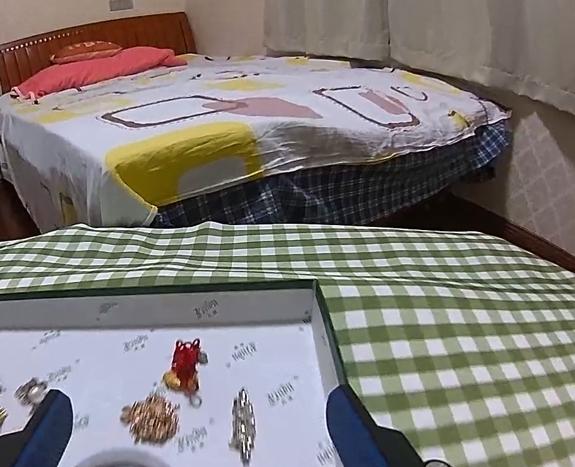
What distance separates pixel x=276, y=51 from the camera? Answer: 200.8 cm
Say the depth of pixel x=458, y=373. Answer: 23.8 cm
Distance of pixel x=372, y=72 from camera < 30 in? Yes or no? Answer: no
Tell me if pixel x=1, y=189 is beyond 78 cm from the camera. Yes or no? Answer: yes
